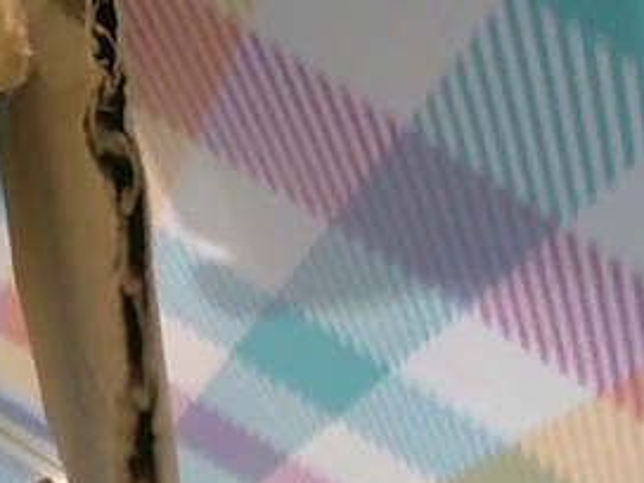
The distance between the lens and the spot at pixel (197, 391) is 71.3 centimetres.
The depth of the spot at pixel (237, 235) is 55.5 centimetres.
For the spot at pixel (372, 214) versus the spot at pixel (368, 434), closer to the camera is the spot at pixel (372, 214).
